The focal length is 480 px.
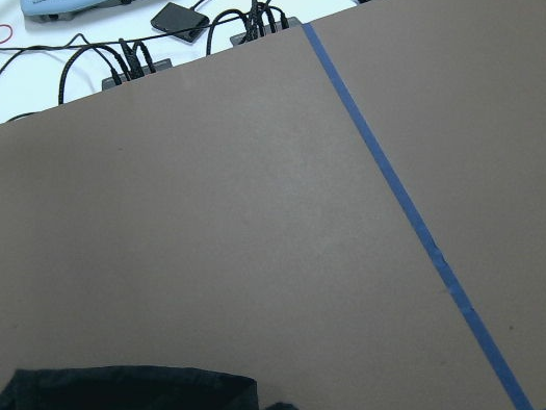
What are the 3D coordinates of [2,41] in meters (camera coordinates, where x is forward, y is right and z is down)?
(0.691, -0.402, -0.244)

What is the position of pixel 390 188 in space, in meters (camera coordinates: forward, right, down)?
(0.403, 0.097, -0.013)

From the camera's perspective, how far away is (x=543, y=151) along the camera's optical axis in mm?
408

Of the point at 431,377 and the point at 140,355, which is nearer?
the point at 431,377

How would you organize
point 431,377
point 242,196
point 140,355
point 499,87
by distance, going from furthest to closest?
point 499,87, point 242,196, point 140,355, point 431,377

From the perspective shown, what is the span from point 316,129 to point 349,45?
0.109 m

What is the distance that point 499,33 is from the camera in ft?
1.556

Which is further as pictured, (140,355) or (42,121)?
(42,121)

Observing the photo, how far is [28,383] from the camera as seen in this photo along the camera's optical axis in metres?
0.342

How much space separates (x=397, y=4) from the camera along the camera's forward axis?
50.5 centimetres

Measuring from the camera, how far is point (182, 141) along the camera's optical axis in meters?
0.443

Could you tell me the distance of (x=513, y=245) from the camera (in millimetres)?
372

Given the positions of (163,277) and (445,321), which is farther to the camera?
(163,277)

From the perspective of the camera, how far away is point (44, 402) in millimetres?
336

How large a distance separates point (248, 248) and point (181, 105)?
16.7 cm

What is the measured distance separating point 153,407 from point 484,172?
0.314 metres

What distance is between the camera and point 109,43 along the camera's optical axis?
648 mm

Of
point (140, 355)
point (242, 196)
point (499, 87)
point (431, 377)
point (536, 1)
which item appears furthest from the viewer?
point (536, 1)

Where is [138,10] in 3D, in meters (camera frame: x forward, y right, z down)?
(0.694, -0.198, -0.286)

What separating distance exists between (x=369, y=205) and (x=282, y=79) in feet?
0.520

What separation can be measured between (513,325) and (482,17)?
12.19 inches

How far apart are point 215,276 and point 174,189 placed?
9.0cm

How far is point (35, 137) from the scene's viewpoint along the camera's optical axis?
0.459 metres
